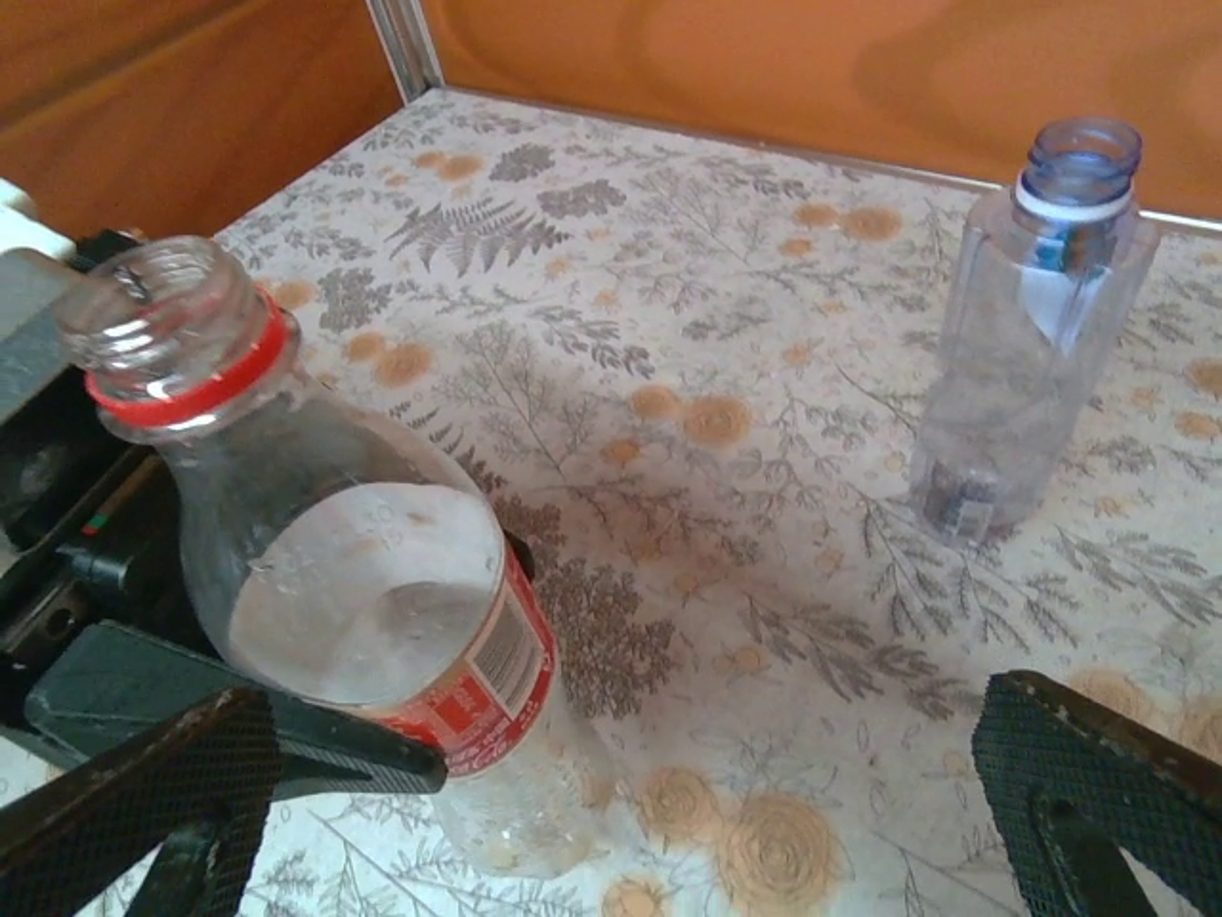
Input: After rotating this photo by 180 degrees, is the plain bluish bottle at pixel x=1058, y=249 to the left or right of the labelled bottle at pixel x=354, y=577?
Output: Left.
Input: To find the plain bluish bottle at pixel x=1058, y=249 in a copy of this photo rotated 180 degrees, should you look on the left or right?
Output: Left.
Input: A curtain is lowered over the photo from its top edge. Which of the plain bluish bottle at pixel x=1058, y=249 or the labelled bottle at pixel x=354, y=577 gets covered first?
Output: The plain bluish bottle.
